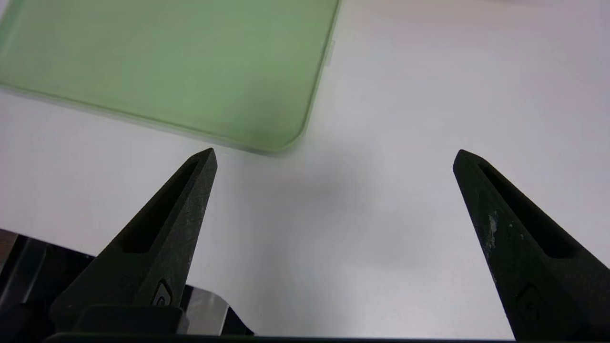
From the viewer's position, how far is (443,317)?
27.4cm

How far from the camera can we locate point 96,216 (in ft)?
1.023

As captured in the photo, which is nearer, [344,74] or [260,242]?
[260,242]

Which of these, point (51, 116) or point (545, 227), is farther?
point (51, 116)

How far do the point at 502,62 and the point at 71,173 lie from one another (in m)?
0.468

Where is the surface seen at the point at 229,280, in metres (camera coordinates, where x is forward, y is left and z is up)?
(0.292, 0.073, -0.101)

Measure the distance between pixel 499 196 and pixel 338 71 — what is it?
26.6 centimetres

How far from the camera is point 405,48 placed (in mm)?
330

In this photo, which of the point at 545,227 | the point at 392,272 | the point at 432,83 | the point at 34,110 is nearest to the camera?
the point at 545,227

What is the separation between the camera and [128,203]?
0.313 meters

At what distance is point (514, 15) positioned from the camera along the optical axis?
0.331 m

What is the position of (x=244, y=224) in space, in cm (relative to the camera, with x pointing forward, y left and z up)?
(30.2, 6.2, -4.9)

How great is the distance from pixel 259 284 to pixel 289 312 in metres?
0.038

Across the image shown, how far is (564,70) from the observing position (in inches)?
12.37

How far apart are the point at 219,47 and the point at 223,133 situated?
3.96 inches

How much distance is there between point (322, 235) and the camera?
29.5cm

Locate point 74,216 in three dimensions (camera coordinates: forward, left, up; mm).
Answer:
(313, 238, -44)

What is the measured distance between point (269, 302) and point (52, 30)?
0.395 m

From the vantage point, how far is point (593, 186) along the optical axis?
11.38 inches

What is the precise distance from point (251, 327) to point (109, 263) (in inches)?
9.67

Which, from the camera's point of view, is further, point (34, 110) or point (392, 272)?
point (34, 110)

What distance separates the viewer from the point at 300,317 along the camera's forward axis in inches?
11.07

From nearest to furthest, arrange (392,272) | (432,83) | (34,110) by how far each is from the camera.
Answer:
(392,272) → (432,83) → (34,110)
